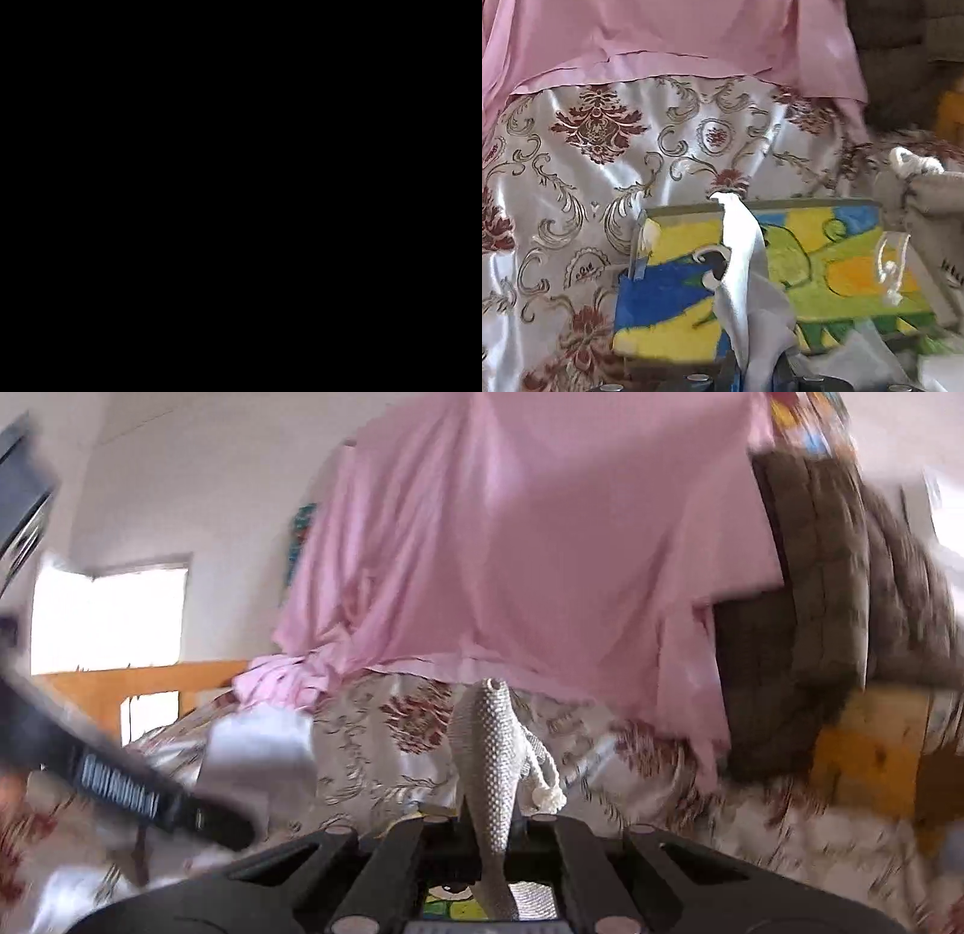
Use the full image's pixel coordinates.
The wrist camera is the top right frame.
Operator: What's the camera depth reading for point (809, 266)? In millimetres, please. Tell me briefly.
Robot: About 463mm from the camera.
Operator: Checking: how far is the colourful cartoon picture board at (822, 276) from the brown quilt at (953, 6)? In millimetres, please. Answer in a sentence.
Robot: They're about 547mm apart.
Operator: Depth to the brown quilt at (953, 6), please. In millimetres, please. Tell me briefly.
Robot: Close to 568mm.
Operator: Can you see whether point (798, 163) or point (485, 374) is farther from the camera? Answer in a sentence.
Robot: It would be point (798, 163).
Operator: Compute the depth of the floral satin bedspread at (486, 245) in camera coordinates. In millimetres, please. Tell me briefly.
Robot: Roughly 430mm.
